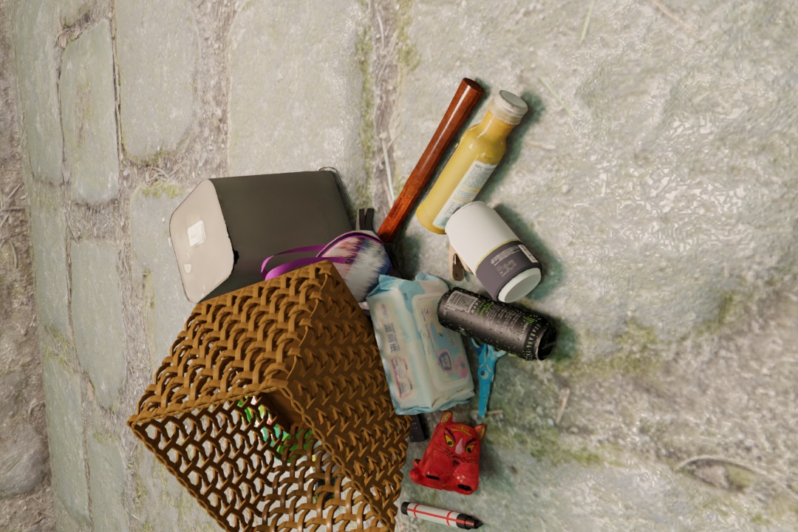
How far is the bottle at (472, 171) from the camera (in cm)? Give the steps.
Opposite edges: (517, 95), (427, 229)
Real span ≈ 19.2 cm
Span in the image = √((517 − 427)² + (229 − 95)²) = 161 px
Focal length ≈ 680 px
Depth = focal length × real span / span in the image = 680 × 19.2 / 161 = 81.1 cm
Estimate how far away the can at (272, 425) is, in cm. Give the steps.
Opposite edges: (246, 396), (299, 458)
Real span ≈ 14.5 cm
Span in the image = √((299 − 246)² + (458 − 396)²) = 82 px
Depth = focal length × real span / span in the image = 680 × 14.5 / 82 = 120.2 cm
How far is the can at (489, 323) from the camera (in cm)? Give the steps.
Opposite edges: (439, 302), (555, 345)
Real span ≈ 14.5 cm
Span in the image = √((555 − 439)² + (345 − 302)²) = 124 px
Depth = focal length × real span / span in the image = 680 × 14.5 / 124 = 79.5 cm
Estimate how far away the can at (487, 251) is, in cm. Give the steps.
Opposite edges: (454, 212), (528, 293)
Real span ≈ 12.8 cm
Span in the image = √((528 − 454)² + (293 − 212)²) = 110 px
Depth = focal length × real span / span in the image = 680 × 12.8 / 110 = 79.1 cm
